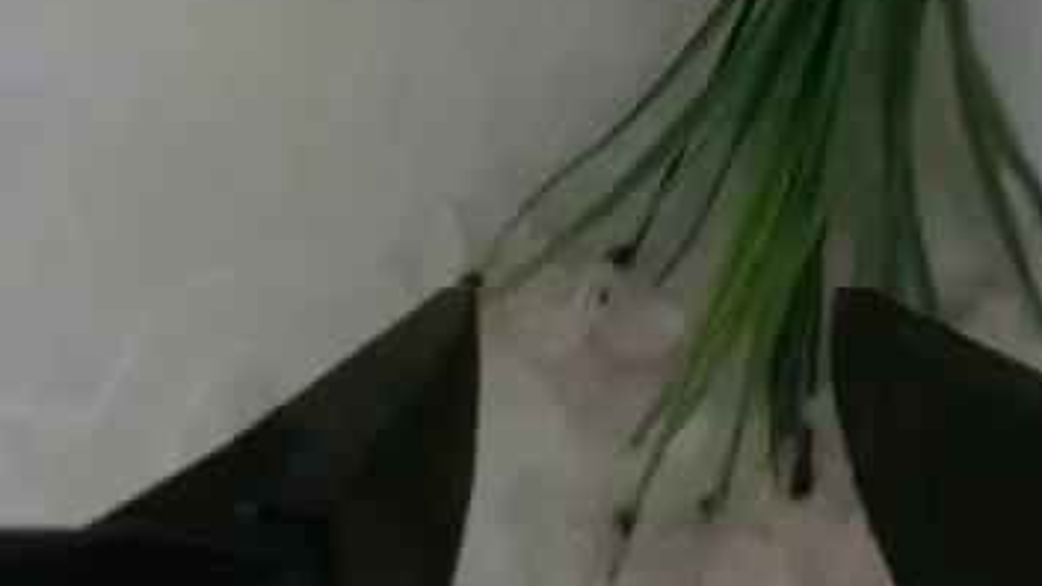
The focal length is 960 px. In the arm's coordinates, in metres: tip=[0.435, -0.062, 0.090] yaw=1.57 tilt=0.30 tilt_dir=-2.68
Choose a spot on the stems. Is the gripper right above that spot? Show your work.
Stems: pixel (821, 96)
Where the gripper would land: (682, 222)
Offset right in the picture ≈ 0.027 m
Offset up in the picture ≈ 0.026 m
Picture right, in the arm's axes = (cos(yaw), sin(yaw)) = (cos(1.57), sin(1.57)) = (0.001, 1.000)
Picture up, in the arm's axes = (-sin(yaw), cos(yaw)) = (-1.000, 0.001)
Move = offset right × picture right + offset up × picture up = 0.027 × (0.001, 1.000) + 0.026 × (-1.000, 0.001) = (-0.026, 0.027) m
Target = tip + move = (0.435, -0.062) + (-0.026, 0.027) = (0.409, -0.035) m
Length of the move = √((-0.026)² + 0.027²) = 0.037 m
Lined up (within 0.02 m)? 0.037 ≥ 0.02, so no
